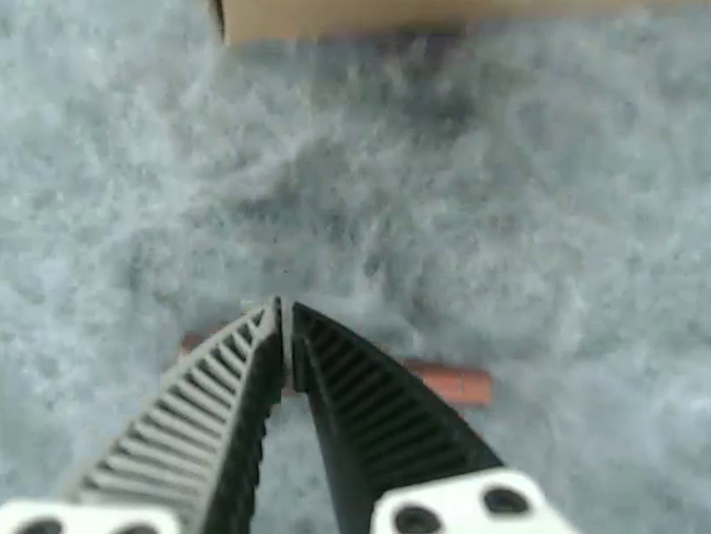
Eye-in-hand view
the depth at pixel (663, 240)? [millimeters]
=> Its depth is about 150 mm.
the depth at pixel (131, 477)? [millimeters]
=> Its depth is about 82 mm.
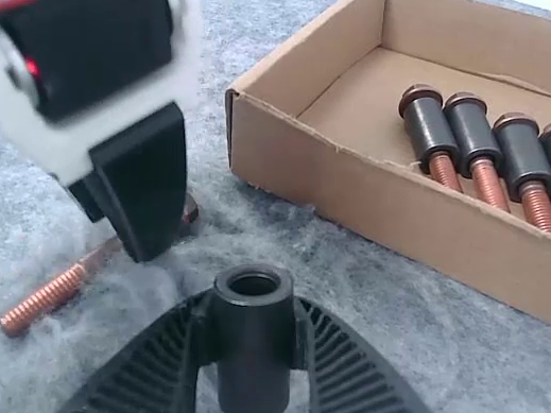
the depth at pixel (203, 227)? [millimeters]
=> Its depth is about 187 mm.
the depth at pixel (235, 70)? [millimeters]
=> Its depth is about 277 mm.
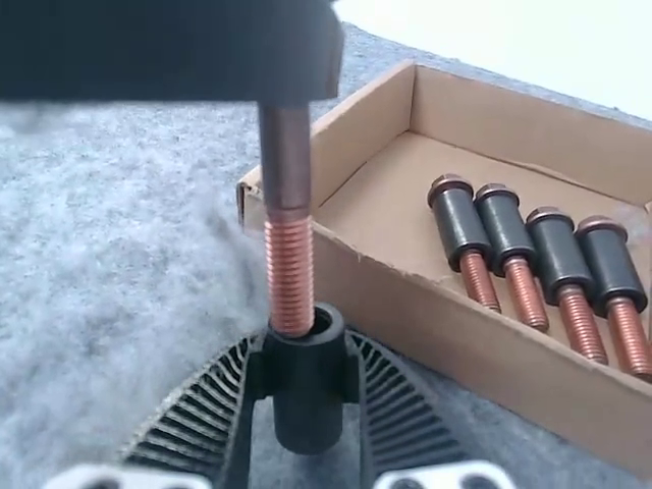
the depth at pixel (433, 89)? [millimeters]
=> Its depth is about 261 mm.
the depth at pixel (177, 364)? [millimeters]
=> Its depth is about 146 mm.
